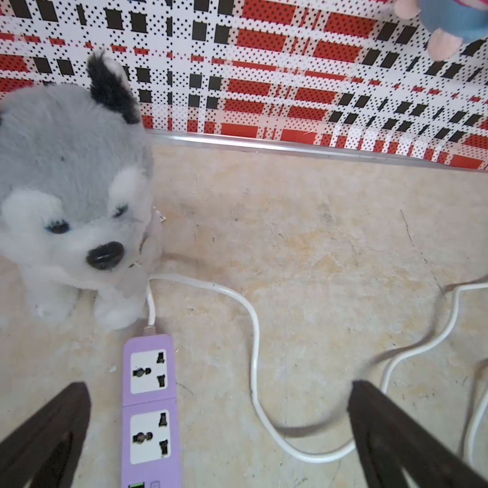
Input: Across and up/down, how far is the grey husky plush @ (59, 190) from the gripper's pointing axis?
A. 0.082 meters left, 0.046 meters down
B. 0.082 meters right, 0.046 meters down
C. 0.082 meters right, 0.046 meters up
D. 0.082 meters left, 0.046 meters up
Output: D
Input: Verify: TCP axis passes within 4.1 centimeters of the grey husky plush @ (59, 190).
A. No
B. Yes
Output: A
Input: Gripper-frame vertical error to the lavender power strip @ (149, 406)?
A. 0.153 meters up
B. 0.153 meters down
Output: B
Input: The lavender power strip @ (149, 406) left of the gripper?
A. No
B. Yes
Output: B
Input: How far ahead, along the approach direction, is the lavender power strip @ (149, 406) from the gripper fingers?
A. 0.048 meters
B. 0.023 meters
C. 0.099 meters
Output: C
